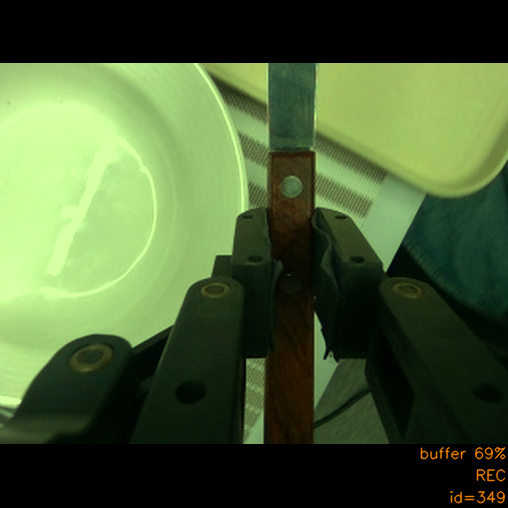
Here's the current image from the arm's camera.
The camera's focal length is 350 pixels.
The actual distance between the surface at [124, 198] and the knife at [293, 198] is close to 13.6 centimeters.
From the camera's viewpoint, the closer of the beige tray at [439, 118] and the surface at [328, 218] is the surface at [328, 218].
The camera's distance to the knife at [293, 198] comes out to 9.8 centimeters.
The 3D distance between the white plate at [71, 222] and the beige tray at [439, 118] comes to 22.5 centimeters.
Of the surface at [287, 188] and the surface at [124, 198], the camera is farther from the surface at [124, 198].
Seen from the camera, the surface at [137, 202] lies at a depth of 20.2 centimeters.
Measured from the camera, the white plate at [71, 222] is 20.3 centimeters away.
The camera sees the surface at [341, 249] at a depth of 8.4 centimeters.
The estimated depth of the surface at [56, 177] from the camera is 20.1 centimeters.
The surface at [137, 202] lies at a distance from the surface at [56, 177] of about 4.8 centimeters.
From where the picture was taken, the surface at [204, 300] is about 7.3 centimeters away.
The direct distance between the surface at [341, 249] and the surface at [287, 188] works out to 2.5 centimeters.
